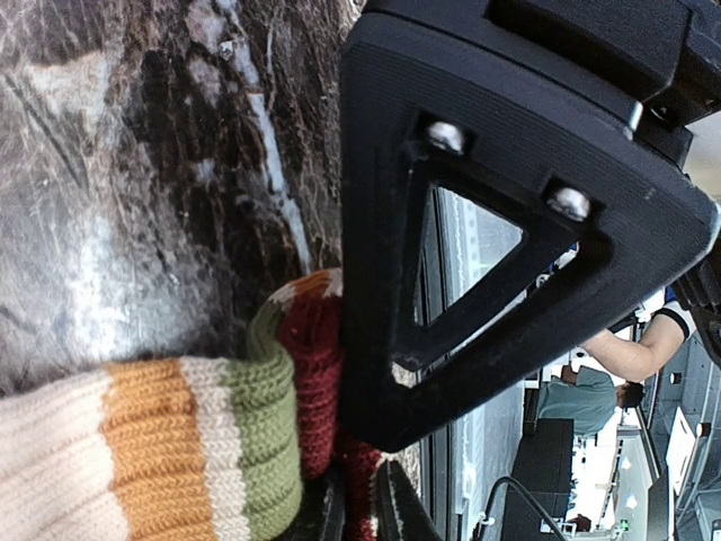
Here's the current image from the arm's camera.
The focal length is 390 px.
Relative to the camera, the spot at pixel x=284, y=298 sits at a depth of 8.1 cm.
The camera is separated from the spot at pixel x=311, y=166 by 10.1 cm.
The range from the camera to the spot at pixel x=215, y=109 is 7.1 cm.
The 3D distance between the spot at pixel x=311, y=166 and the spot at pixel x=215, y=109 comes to 3.4 cm.
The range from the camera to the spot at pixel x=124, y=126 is 5.4 cm.
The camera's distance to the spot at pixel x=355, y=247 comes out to 6.4 cm.
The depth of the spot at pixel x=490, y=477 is 32.3 cm.
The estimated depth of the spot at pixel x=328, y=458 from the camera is 7.7 cm.
